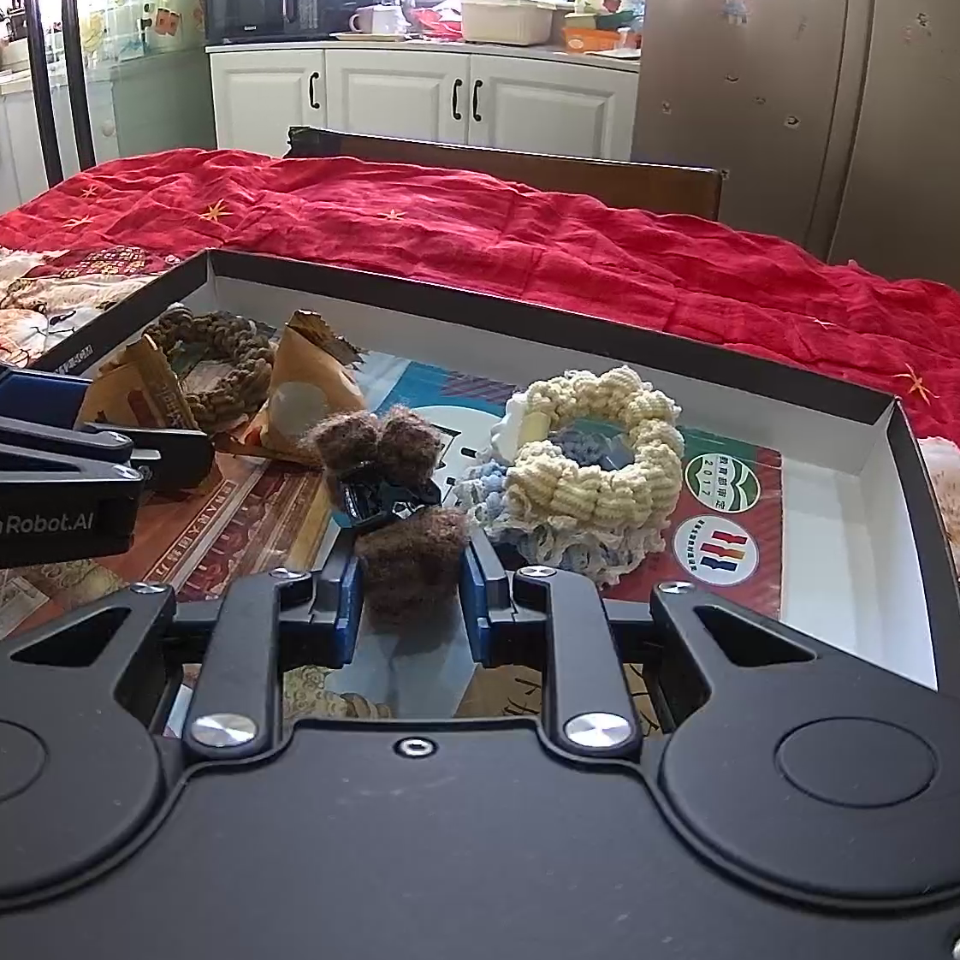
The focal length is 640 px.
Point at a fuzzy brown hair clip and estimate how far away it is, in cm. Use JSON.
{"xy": [410, 560], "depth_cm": 12.7}
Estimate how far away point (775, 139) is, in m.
1.01
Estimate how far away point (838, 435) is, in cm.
21.0
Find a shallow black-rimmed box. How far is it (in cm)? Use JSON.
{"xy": [871, 586], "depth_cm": 16.7}
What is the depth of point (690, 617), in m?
0.08
